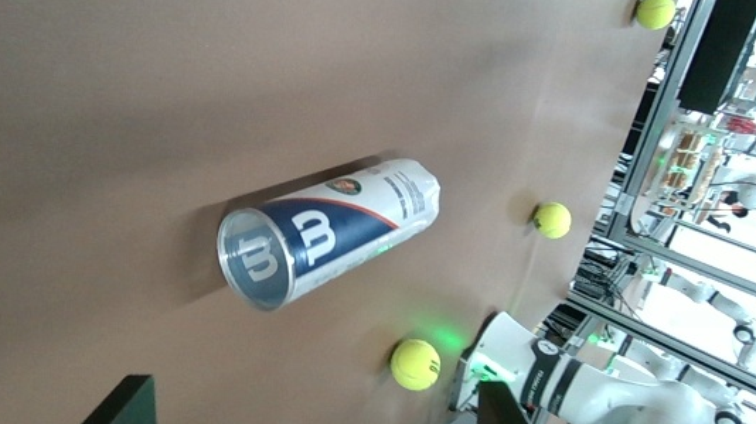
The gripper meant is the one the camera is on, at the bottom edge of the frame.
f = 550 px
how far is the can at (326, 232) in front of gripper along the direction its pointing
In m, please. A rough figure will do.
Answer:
0.23 metres.
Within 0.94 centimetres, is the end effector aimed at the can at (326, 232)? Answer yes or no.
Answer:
No.
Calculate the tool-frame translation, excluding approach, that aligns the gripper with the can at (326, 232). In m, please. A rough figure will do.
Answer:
0.01 metres left, 0.02 metres up.
